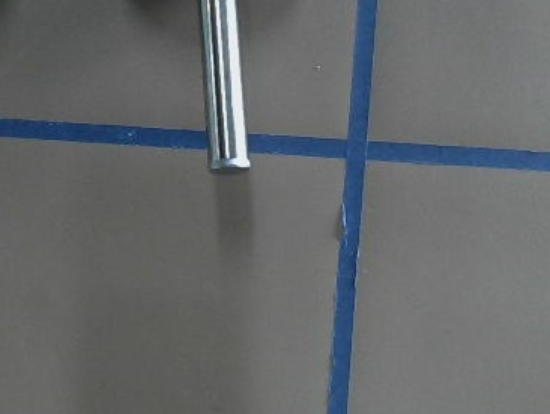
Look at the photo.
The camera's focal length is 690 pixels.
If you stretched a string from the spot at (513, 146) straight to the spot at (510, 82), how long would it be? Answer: The distance is about 3.3 centimetres.
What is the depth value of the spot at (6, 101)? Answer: The camera is 36.9 centimetres from the spot at (6, 101).
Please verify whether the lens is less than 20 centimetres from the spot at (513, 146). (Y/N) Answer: N
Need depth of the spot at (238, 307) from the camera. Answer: It's 36.0 centimetres away.
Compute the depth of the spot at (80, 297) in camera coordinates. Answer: Somewhere near 36.4 centimetres.
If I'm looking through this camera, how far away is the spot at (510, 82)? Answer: I'd estimate 35.5 centimetres.
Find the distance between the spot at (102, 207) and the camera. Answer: Roughly 36.5 centimetres from the viewpoint.
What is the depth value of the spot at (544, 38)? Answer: Maybe 35.4 centimetres.
